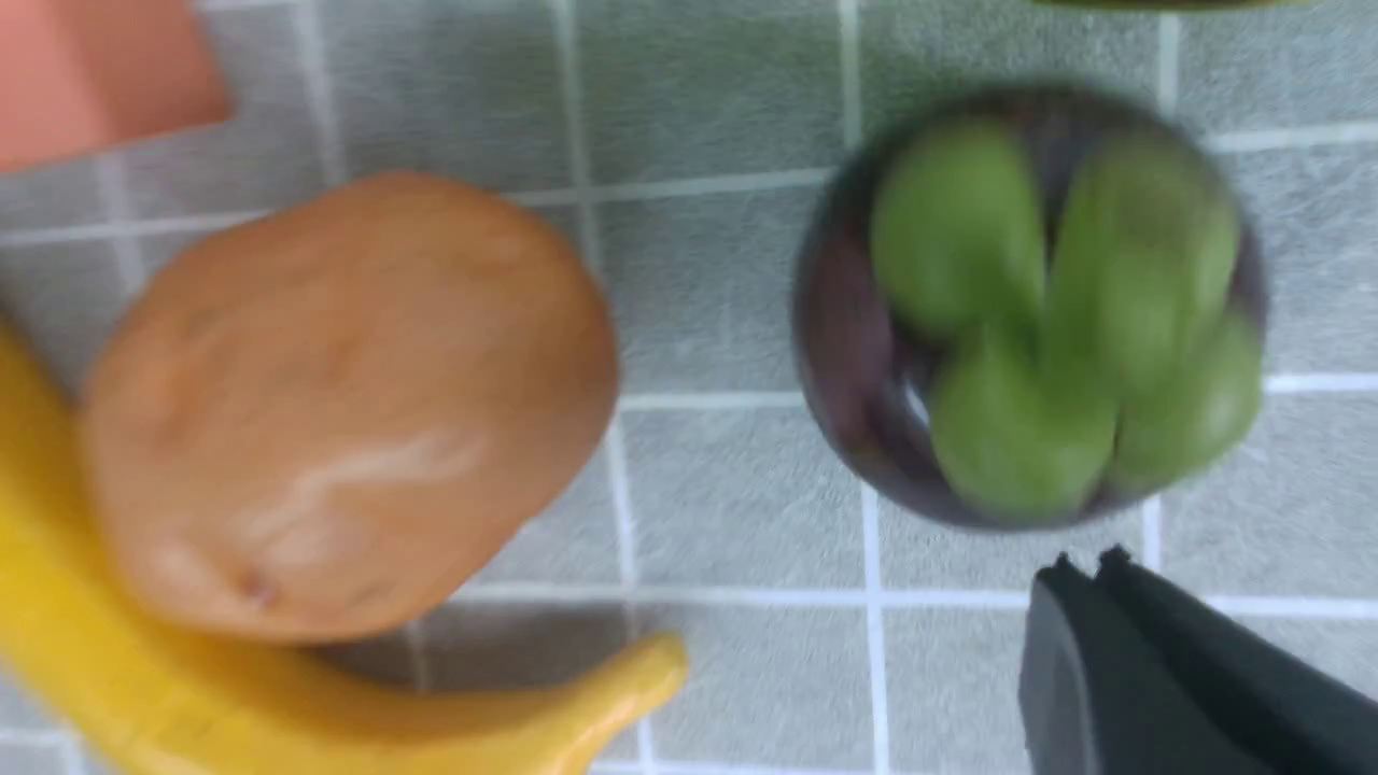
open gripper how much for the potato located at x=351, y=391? about 8.4 cm
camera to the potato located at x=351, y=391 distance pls about 13.6 cm
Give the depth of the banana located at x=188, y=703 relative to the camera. about 18.7 cm
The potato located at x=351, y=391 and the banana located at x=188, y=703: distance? about 9.2 cm
